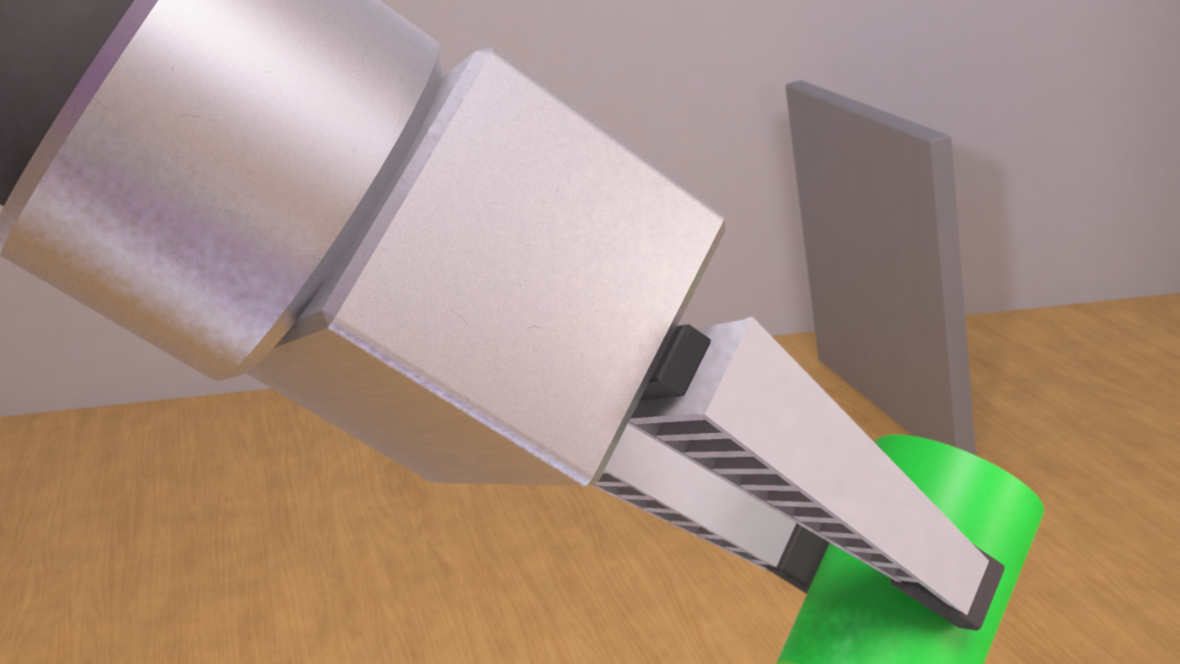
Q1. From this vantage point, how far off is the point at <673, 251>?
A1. Roughly 9.4 in

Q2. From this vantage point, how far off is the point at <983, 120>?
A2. Roughly 93.1 in

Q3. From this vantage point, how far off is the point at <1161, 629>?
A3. Roughly 62.6 in

